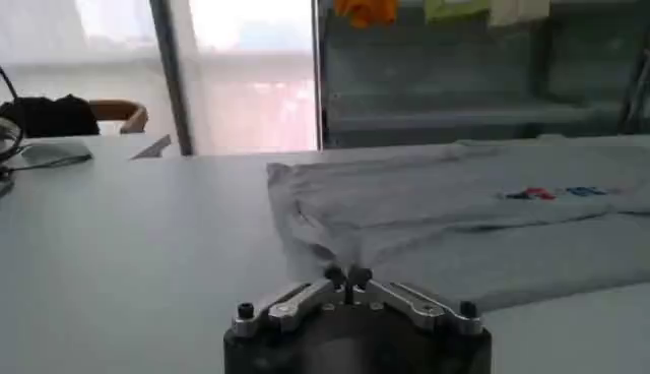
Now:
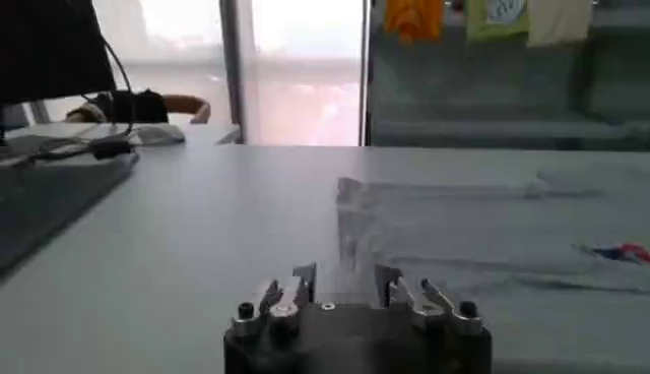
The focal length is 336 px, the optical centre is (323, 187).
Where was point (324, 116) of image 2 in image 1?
[278, 115]
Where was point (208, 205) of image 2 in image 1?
[91, 259]
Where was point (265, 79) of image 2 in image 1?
[210, 79]
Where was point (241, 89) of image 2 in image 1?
[183, 91]
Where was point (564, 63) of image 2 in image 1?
[521, 46]
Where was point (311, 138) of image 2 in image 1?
[266, 140]
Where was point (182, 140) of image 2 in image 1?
[87, 158]
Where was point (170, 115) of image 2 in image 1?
[99, 123]
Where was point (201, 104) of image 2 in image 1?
[135, 109]
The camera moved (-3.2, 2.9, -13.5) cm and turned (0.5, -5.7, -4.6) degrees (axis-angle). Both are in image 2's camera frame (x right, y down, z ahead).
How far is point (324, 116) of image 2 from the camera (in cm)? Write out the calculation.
In image 1: (278, 115)
Lens distortion: small
Corrected for the turn = (278, 115) rotated by (-0.5, 5.7, 4.6) degrees = (317, 117)
Parallax in x = 317 - 324 = -7 px, too small to triangulate
Depth ~ 183.7 cm
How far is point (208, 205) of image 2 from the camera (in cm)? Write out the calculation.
In image 1: (91, 259)
Lens distortion: small
Corrected for the turn = (91, 259) rotated by (-0.5, 5.7, 4.6) degrees = (132, 241)
Parallax in x = 132 - 208 = -76 px
Pixels from centre = 132 - 323 = -191 px
Depth = (focal length * move right - pixels from centre * move ahead) / parallax = (336 * (-3.2) - (-191) * (-13.5)) / (-76) = (-1075.2 - 2578.5) / (-76) = -3653.7 / (-76) = 48.1 cm
